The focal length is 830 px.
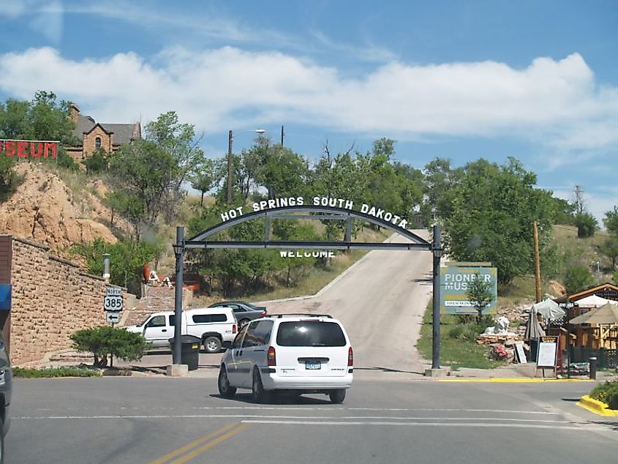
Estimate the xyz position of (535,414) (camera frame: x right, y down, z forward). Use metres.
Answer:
(4.73, 3.81, 17.25)

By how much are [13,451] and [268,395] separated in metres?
8.00

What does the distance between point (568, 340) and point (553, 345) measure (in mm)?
5860

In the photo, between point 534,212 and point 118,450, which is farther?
point 534,212

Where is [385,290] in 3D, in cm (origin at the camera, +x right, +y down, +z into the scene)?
(556, 430, 6041)

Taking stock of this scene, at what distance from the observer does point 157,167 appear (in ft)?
214

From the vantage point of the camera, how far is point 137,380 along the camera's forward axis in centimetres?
2577

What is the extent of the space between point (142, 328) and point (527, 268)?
3390 centimetres

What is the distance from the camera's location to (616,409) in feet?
58.7

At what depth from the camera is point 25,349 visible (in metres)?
33.0

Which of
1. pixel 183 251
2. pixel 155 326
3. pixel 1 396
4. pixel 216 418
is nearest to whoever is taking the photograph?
pixel 1 396

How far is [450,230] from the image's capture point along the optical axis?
63844mm

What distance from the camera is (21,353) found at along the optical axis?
3269 cm

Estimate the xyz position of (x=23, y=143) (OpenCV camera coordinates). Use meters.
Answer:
(-19.49, -6.07, 56.47)

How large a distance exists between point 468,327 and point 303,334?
27.7 m

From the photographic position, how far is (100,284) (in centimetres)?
4125

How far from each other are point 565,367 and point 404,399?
14.0 meters

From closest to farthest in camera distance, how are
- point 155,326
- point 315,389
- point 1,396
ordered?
point 1,396, point 315,389, point 155,326

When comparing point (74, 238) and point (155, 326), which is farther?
point (74, 238)

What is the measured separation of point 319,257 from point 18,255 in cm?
4118

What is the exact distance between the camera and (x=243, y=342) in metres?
19.2

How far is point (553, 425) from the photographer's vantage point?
50.0 ft

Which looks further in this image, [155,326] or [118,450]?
[155,326]
